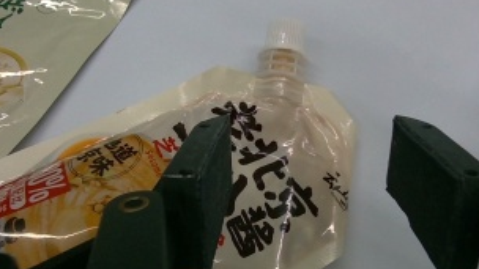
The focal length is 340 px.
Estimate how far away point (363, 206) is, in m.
0.137
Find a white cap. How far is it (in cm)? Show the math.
Position in the image: (285, 29)
Edge pixels: (268, 32), (301, 36)
Size in pixels = sqrt((301 - 268)^2 + (36 - 32)^2) = 33 px
Actual size ≈ 1.7 cm
Depth = focal length * actual size / size in pixels = 340 * 1.7 / 33 = 17.5 cm
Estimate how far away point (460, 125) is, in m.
0.159
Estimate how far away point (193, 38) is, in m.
0.169
